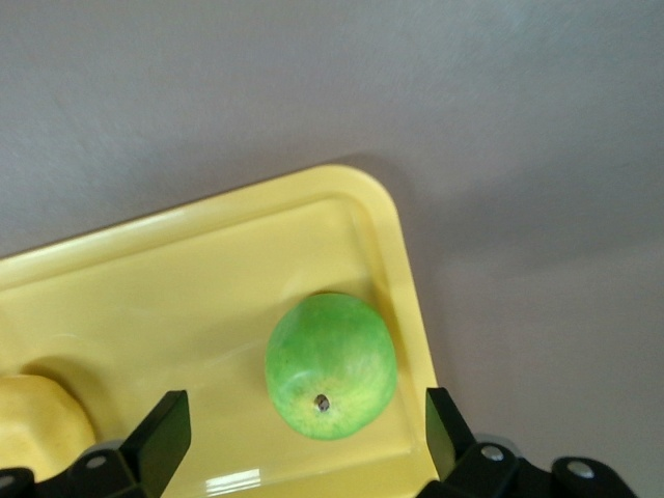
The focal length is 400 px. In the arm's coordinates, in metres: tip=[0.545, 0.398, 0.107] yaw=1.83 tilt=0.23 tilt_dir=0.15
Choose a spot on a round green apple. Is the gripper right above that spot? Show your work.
Round green apple: pixel (330, 365)
Where the gripper would land: (317, 314)
Offset right in the picture ≈ 0.008 m
Offset up in the picture ≈ -0.017 m
Picture right, in the arm's axes = (cos(yaw), sin(yaw)) = (cos(1.83), sin(1.83)) = (-0.256, 0.967)
Picture up, in the arm's axes = (-sin(yaw), cos(yaw)) = (-0.967, -0.256)
Move = offset right · picture right + offset up · picture up = 0.008 · (-0.256, 0.967) + (-0.017) · (-0.967, -0.256) = (0.014, 0.012) m
Goal = tip + move = (0.545, 0.398) + (0.014, 0.012) = (0.559, 0.410) m
Length of the move = √(0.014² + 0.012²) = 0.018 m
Lined up (within 0.02 m)? 0.018 < 0.02, so yes
